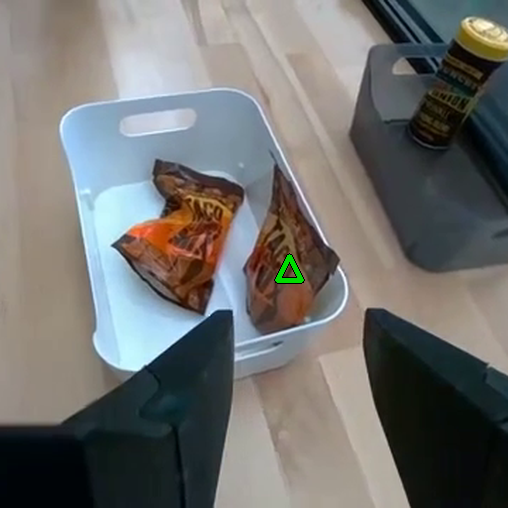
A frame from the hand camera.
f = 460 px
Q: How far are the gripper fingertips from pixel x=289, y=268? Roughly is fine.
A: ~152 mm
